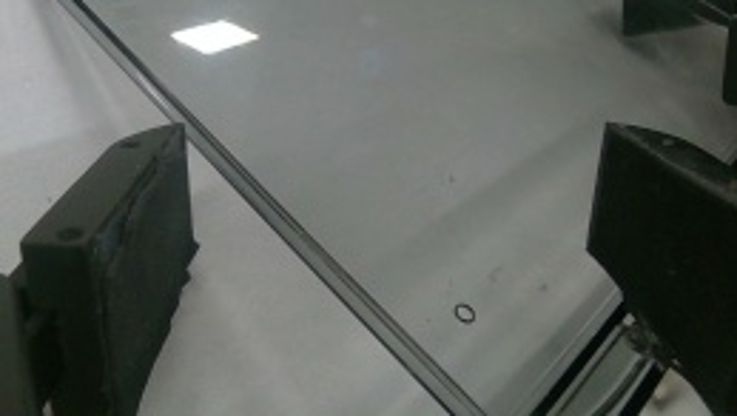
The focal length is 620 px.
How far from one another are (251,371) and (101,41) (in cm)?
7.2

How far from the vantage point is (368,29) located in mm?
163

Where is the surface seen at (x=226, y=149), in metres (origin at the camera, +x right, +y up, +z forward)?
(-0.027, 0.011, 0.116)

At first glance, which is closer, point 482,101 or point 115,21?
point 115,21

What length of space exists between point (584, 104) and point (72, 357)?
0.564ft

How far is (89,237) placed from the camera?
59 millimetres

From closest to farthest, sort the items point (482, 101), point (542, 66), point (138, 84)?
1. point (138, 84)
2. point (482, 101)
3. point (542, 66)

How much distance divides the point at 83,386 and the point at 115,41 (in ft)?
0.262

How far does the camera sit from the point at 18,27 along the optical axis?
11.3cm

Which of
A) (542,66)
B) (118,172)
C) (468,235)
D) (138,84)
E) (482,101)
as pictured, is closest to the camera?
(118,172)

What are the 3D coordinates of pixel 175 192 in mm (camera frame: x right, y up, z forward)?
(-27, 2, 85)

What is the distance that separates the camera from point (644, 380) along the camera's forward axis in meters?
0.078

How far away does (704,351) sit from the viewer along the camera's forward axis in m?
0.077

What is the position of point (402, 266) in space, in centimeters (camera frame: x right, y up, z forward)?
(0.7, -1.2, 13.4)

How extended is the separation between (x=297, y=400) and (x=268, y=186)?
0.135ft

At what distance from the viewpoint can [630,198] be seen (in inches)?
3.61

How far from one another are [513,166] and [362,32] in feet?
0.175

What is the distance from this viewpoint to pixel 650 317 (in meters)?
0.087

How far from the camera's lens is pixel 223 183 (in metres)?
0.117

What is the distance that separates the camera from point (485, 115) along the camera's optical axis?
17.0 centimetres

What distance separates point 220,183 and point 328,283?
2.8cm

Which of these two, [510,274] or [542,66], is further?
[542,66]
